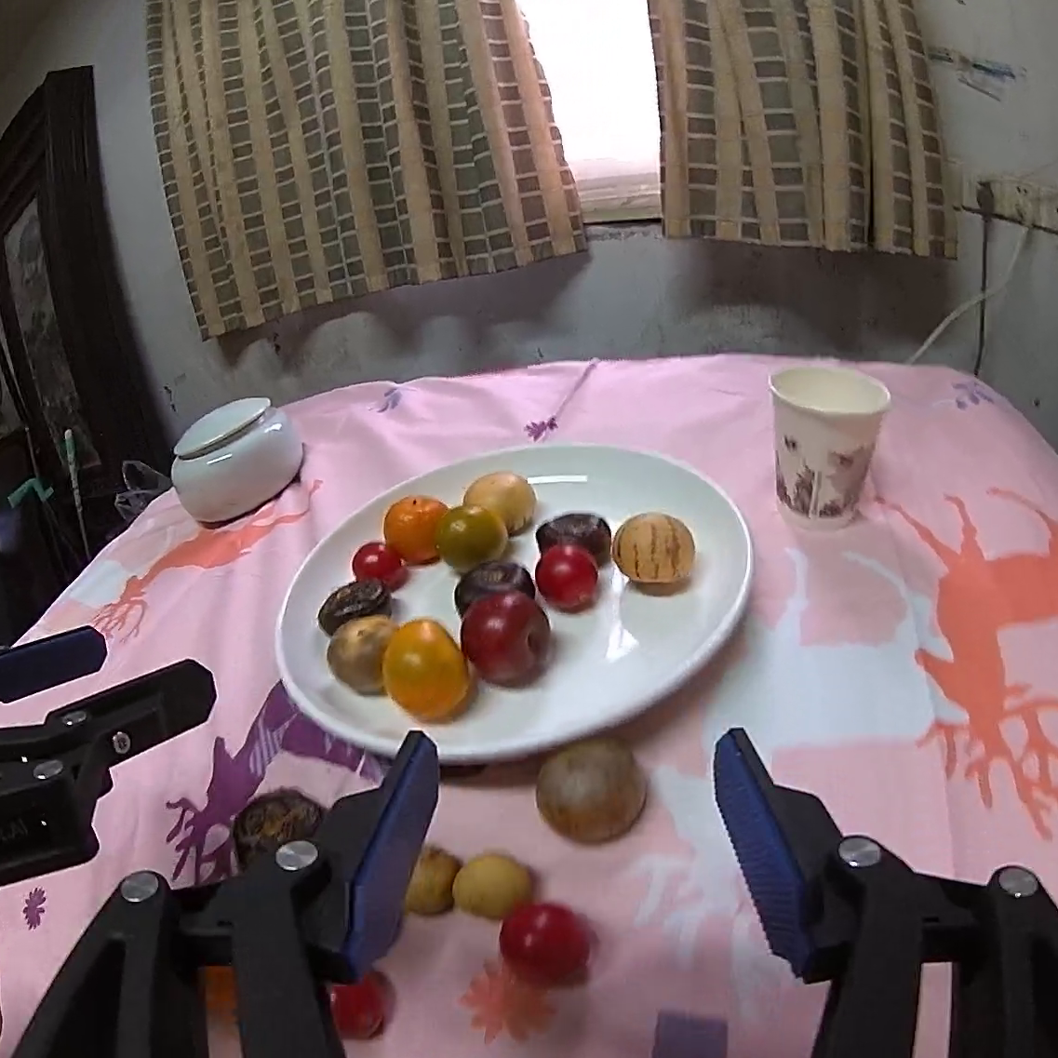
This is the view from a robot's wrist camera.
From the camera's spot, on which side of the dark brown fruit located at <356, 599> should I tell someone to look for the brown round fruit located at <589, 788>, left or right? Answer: right
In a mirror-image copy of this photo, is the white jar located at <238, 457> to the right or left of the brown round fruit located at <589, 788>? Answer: right
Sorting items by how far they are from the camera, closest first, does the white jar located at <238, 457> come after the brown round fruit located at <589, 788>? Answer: yes
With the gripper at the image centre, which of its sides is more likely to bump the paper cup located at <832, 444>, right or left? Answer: right
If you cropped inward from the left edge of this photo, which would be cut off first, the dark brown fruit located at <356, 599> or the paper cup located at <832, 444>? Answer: the dark brown fruit
